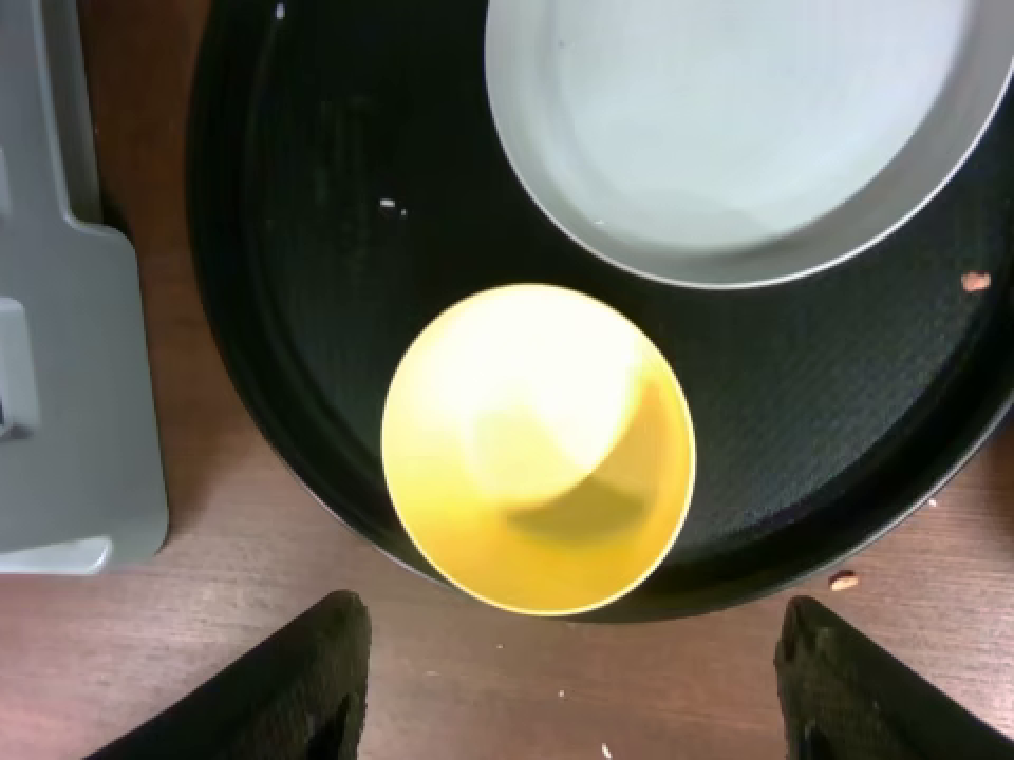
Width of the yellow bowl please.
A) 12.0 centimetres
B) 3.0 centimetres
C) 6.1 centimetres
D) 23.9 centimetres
A)

